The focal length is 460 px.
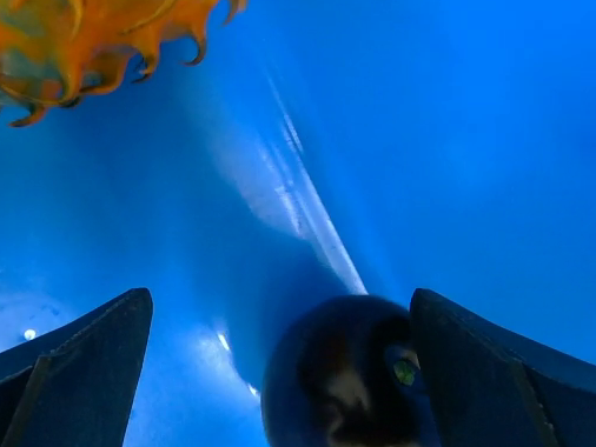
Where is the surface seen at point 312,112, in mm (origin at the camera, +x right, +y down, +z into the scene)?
(5, -42, 176)

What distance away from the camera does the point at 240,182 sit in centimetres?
17.1

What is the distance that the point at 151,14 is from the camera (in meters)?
0.083

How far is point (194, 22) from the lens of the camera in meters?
0.103

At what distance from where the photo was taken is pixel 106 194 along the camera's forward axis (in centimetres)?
15.6

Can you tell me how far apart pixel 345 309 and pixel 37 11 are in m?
0.125

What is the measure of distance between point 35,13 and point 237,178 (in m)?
0.101

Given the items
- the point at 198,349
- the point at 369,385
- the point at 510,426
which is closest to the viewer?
the point at 510,426

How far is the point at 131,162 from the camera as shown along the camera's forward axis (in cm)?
15.7

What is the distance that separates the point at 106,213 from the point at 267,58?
7.9cm

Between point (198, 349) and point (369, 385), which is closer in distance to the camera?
point (369, 385)

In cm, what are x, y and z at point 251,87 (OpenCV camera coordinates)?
(-1.7, -4.9, 16.8)

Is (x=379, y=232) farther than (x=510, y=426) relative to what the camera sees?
Yes

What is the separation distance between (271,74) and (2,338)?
131 millimetres

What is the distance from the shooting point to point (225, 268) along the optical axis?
0.174 meters

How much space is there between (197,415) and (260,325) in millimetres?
44

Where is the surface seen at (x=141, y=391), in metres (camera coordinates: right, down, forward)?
(-0.059, 0.063, 0.170)

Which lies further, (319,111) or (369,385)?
(319,111)

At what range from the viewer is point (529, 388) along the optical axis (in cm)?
7.9

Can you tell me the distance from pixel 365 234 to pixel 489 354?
9.9cm

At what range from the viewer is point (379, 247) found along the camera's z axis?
0.192m

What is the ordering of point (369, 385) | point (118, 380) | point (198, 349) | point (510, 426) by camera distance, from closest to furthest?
point (510, 426)
point (118, 380)
point (369, 385)
point (198, 349)

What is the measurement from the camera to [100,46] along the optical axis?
8.7 centimetres
